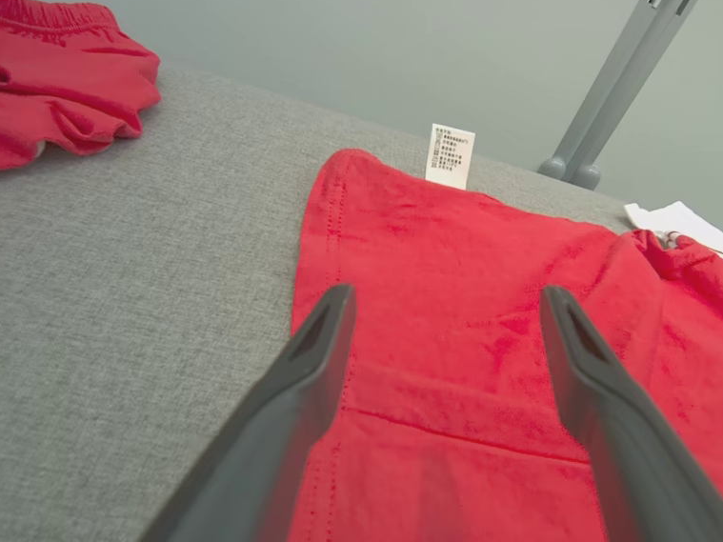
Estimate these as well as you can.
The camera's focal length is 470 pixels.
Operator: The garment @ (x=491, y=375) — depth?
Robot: Depth: 17.0 centimetres.
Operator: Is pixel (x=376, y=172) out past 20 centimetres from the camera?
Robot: Yes.
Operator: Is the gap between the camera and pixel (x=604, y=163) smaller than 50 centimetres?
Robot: No.
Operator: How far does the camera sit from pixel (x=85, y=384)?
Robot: About 15.0 centimetres from the camera.
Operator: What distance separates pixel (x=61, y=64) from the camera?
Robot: The depth is 24.0 centimetres.
